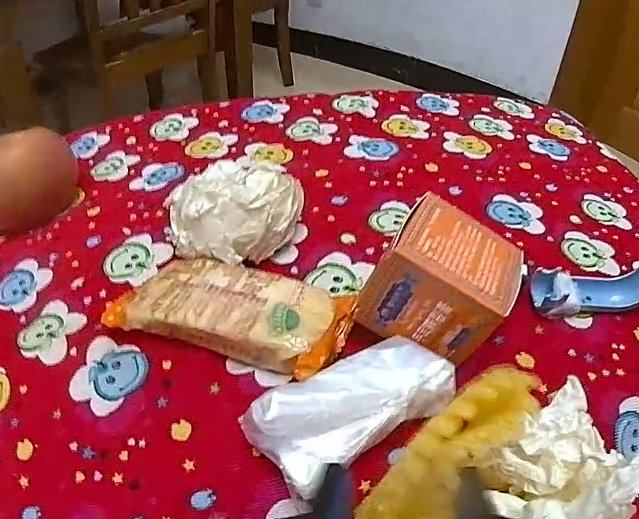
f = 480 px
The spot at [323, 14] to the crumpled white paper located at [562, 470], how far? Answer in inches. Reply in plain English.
Just about 86.7 inches.

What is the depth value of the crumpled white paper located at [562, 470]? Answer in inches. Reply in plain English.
It's 4.5 inches away.

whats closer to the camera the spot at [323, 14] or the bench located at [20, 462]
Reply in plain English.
The bench located at [20, 462] is closer to the camera.

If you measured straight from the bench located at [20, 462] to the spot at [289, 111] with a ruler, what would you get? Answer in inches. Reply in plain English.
~12.1 inches

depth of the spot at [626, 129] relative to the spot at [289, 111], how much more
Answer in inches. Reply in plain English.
Around 45.1 inches deeper.

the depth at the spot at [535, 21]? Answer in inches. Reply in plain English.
It's about 55.1 inches away.

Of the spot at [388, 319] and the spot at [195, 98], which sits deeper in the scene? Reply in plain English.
The spot at [195, 98] is further away.

